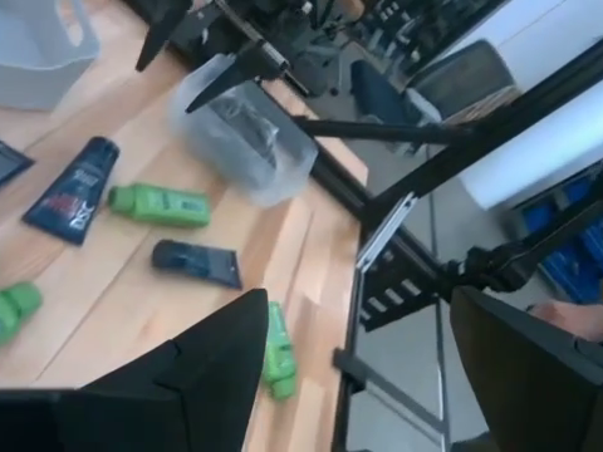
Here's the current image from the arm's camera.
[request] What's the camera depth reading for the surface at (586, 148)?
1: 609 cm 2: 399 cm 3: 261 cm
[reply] 2
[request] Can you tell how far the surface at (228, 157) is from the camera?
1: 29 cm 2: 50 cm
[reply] 2
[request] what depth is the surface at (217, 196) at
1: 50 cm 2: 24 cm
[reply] 1
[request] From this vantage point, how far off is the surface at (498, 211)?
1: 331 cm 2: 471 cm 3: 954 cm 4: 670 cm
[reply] 2
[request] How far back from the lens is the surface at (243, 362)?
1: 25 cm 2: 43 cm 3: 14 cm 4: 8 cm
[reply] 4
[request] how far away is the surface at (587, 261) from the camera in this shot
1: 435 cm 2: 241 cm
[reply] 1
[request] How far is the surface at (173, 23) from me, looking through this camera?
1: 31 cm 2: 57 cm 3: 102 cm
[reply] 1
